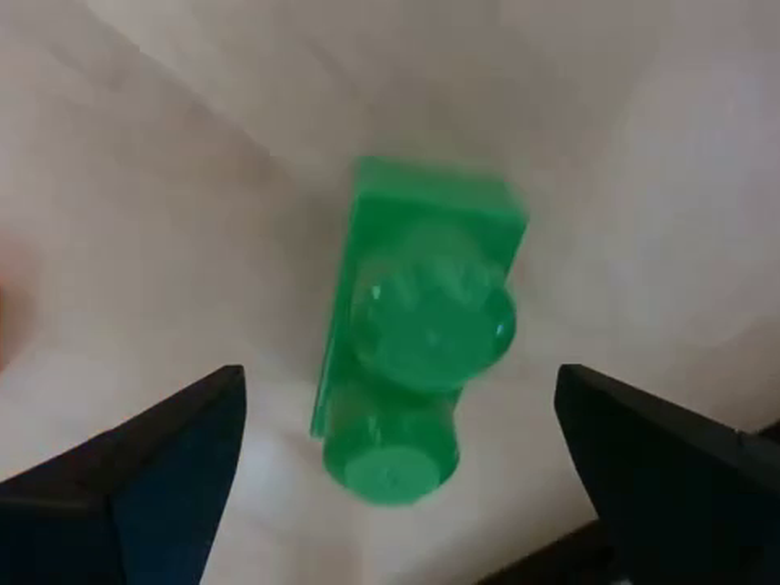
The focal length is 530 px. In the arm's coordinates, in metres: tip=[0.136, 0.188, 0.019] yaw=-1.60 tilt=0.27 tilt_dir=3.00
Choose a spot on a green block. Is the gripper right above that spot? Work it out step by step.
Green block: at (416, 325)
Spot straight below the gripper: (401, 385)
Offset right in the image ≈ 0.000 m
Offset up in the image ≈ 0.025 m
Image right, in the arm's axes = (cos(yaw), sin(yaw)) = (cos(-1.60), sin(-1.60)) = (-0.029, -1.000)
Image up, in the arm's axes = (-sin(yaw), cos(yaw)) = (1.000, -0.029)
Move = offset right * image right + offset up * image up = 0.000 * (-0.029, -1.000) + 0.025 * (1.000, -0.029) = (0.025, -0.001) m
Target = tip + move = (0.136, 0.188) + (0.025, -0.001) = (0.161, 0.187) m
Length of the move = sqrt(0.025^2 + (-0.001)^2) = 0.025 m
Lined up (within 0.02 m)? 0.025 >= 0.02, so no
